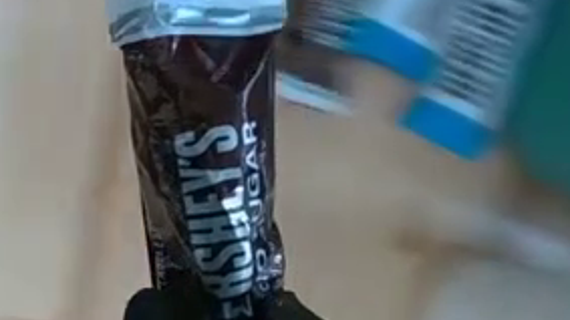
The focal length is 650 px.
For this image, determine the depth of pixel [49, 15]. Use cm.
around 19.7cm
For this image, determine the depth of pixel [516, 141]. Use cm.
around 25.8cm
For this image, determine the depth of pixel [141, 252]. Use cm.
around 21.6cm
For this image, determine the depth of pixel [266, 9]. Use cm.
around 9.6cm
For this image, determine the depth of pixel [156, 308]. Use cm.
around 10.0cm
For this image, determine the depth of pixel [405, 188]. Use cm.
around 25.5cm
